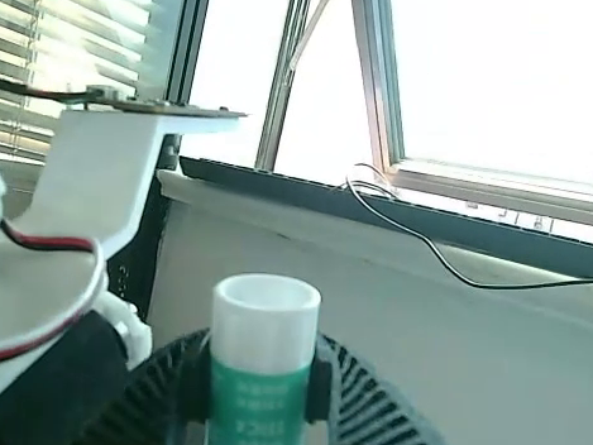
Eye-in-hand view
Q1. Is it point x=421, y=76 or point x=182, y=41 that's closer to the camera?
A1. point x=182, y=41

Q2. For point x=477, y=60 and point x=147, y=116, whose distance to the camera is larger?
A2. point x=477, y=60

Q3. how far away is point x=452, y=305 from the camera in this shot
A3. roughly 43.3 cm

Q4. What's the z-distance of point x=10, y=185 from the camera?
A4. roughly 57.4 cm

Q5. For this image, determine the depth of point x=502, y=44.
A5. roughly 76.4 cm

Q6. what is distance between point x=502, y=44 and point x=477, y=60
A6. roughly 4.0 cm

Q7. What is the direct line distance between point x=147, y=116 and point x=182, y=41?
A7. roughly 55.3 cm

